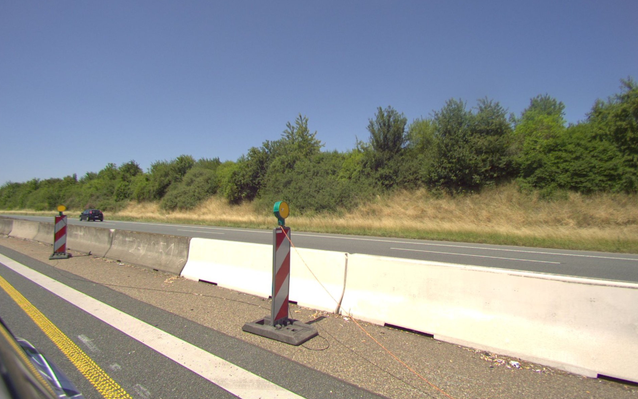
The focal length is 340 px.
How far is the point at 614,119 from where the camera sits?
24243 mm

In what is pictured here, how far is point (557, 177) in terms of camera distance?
908 inches

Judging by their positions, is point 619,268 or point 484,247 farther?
point 484,247

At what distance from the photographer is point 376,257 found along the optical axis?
36.5ft

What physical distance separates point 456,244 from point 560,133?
13.1m

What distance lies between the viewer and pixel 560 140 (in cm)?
2336

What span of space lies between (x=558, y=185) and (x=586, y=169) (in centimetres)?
188

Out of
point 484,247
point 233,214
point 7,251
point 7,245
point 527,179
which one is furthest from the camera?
point 233,214

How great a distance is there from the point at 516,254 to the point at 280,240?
1095 cm

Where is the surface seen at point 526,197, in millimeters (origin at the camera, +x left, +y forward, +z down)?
(-14422, 23548, -98)

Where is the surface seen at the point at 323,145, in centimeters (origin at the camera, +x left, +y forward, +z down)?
(-56, 4139, -643)

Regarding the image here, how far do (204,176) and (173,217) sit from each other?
33.6 feet

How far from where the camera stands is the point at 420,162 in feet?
99.6

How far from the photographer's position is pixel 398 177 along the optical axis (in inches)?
1226

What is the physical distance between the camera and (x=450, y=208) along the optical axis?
2526cm

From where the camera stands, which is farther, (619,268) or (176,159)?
(176,159)

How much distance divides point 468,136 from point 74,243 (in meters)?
26.5

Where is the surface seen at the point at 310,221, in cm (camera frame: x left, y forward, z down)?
(75, 2997, 192)

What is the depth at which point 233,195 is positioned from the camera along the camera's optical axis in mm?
42231

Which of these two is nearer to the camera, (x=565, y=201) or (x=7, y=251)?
(x=7, y=251)

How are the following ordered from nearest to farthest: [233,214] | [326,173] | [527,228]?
[527,228] → [326,173] → [233,214]

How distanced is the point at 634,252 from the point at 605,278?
10.0 m

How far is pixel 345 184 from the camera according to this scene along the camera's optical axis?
31720 millimetres
